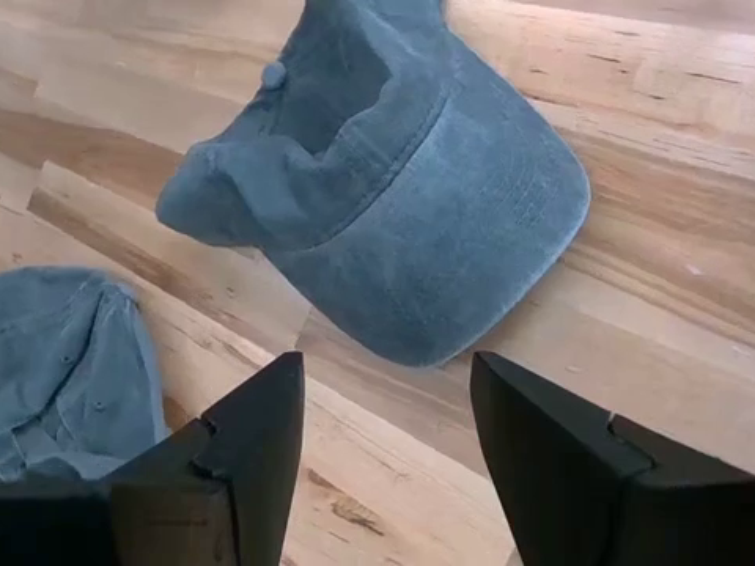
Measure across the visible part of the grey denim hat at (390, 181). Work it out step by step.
Real size ≈ 14.4 cm
Edges: (303, 293), (483, 64)
Size in the image = √((483 − 303)² + (293 − 64)²) = 291 px
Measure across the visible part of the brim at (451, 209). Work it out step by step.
Real size ≈ 13.7 cm
Edges: (346, 331), (535, 114)
Size in the image = √((535 − 346)² + (331 − 114)²) = 288 px
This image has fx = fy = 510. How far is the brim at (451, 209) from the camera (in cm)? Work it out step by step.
Distance from the camera = focal length × real size ÷ size in the image = 510 × 13.7 ÷ 288 = 24.3 cm
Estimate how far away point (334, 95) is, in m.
0.275
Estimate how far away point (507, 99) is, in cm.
24.1
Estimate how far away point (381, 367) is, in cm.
27.3
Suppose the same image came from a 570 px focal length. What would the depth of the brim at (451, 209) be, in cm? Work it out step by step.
Distance from the camera = focal length × real size ÷ size in the image = 570 × 13.7 ÷ 288 = 27.1 cm
